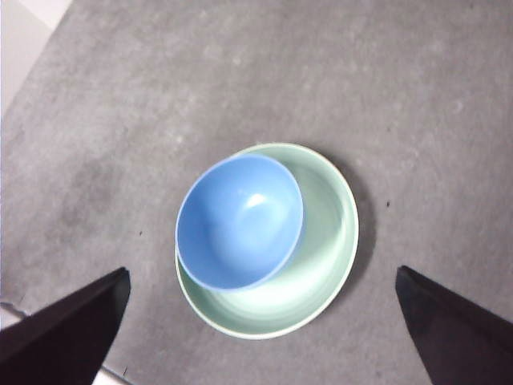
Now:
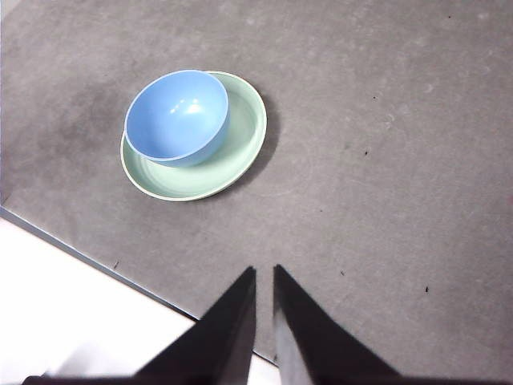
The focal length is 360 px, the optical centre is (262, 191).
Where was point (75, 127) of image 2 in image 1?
[76, 211]
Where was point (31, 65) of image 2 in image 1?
[35, 149]
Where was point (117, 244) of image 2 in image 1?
[122, 346]
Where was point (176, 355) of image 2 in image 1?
on the gripper
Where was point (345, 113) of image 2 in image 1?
[354, 156]
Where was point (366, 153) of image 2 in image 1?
[388, 205]
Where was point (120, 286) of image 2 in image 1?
out of view
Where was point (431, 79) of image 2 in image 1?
[459, 93]
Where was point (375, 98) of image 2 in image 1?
[390, 130]
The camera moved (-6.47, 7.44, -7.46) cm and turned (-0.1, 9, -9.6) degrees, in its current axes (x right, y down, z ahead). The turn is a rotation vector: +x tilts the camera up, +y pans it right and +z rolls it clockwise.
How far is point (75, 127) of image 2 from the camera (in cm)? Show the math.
In image 1: (76, 211)
Lens distortion: small
With the camera's turn undone = (76, 211) rotated by (0.1, -9, 9.6) degrees = (-3, 173)
Disparity in x = -3 - 75 = -78 px
Pixels from centre = -3 - 262 = -265 px
Depth = (focal length * move right - pixels from centre * move ahead) / disparity = (360 * (-6.47) - (-265) * (-7.46)) / (-78) = (-2329.2 - 1976.9) / (-78) = -4306.1 / (-78) = 55.2 cm
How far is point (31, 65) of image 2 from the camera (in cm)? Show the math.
In image 1: (35, 149)
Lens distortion: small
With the camera's turn undone = (35, 149) rotated by (0.1, -9, 9.6) degrees = (-41, 96)
Disparity in x = -41 - 31 = -72 px
Pixels from centre = -41 - 262 = -303 px
Depth = (focal length * move right - pixels from centre * move ahead) / disparity = (360 * (-6.47) - (-303) * (-7.46)) / (-72) = (-2329.2 - 2260.38) / (-72) = -4589.58 / (-72) = 63.7 cm
